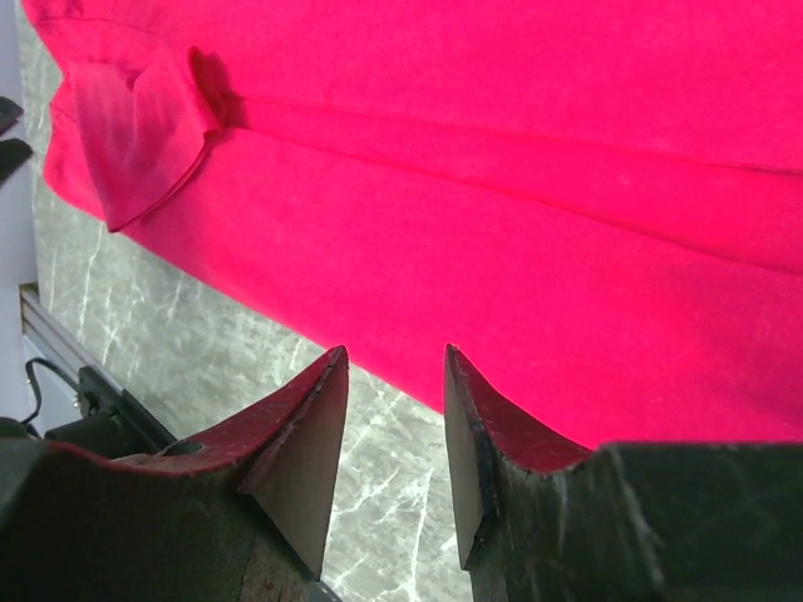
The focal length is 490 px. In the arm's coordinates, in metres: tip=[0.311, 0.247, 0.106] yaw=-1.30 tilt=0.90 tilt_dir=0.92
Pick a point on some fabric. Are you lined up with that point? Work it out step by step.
Fabric: at (553, 188)
Where the gripper would land, going straight down: (523, 309)
Offset right in the image ≈ 0.011 m
Offset up in the image ≈ 0.052 m
Image right, in the arm's axes = (cos(yaw), sin(yaw)) = (cos(-1.30), sin(-1.30)) = (0.267, -0.964)
Image up, in the arm's axes = (-sin(yaw), cos(yaw)) = (0.964, 0.267)
Move = offset right × image right + offset up × image up = 0.011 × (0.267, -0.964) + 0.052 × (0.964, 0.267) = (0.053, 0.003) m
New position = tip + move = (0.311, 0.247) + (0.053, 0.003) = (0.364, 0.250) m
Distance to move = √(0.053² + 0.003²) = 0.053 m
Lined up (within 0.02 m)? 0.053 ≥ 0.02, so no
